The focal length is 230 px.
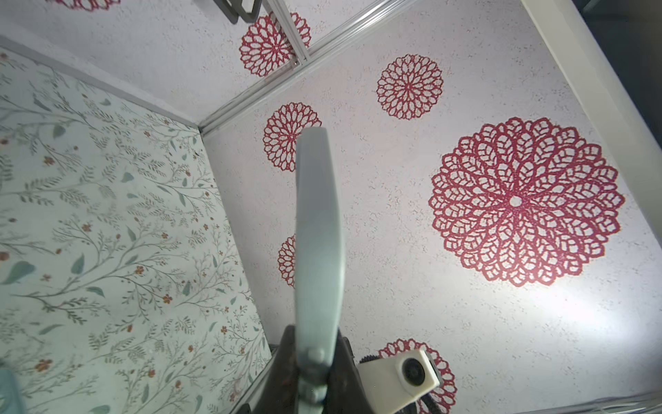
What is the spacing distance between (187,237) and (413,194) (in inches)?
23.42

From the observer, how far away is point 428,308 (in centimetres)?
62.1

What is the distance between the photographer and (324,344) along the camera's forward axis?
63mm

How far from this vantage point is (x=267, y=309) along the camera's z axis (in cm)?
77.0

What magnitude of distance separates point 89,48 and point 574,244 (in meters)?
1.128

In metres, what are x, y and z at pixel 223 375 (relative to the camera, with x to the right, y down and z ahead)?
(-0.193, 0.352, 0.512)

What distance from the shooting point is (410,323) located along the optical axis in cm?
63.5

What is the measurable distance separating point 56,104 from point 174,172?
0.770 ft

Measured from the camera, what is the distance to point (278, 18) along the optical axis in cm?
54.6

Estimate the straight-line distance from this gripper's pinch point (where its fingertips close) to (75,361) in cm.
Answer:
41.8

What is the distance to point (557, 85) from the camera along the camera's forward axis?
1.782 feet

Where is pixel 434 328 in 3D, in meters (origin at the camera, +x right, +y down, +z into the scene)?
(0.329, 0.307, 0.616)

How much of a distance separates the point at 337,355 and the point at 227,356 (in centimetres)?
58.1

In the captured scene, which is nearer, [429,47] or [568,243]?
[568,243]

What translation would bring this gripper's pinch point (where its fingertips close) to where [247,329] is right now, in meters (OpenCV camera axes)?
(-0.173, 0.265, 0.537)

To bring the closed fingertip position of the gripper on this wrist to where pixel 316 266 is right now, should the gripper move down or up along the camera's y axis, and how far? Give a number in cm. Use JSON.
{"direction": "up", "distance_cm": 3.7}

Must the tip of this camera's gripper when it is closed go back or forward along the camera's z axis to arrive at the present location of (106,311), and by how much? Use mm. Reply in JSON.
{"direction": "forward", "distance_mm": 275}

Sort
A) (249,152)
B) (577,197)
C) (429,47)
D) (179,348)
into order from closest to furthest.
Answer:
(179,348)
(577,197)
(429,47)
(249,152)

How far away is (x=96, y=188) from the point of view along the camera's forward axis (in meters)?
0.425

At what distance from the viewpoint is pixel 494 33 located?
1.909 feet

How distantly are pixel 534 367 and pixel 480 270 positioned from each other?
0.763 feet

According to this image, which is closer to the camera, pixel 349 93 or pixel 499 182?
pixel 499 182

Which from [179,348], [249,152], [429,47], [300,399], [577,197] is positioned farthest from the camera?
[249,152]

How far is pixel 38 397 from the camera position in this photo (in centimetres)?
27.6

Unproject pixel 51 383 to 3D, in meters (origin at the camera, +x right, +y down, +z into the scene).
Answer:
(-0.325, 0.210, 0.290)

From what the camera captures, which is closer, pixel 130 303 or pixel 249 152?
pixel 130 303

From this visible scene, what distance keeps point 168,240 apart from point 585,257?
36.93 inches
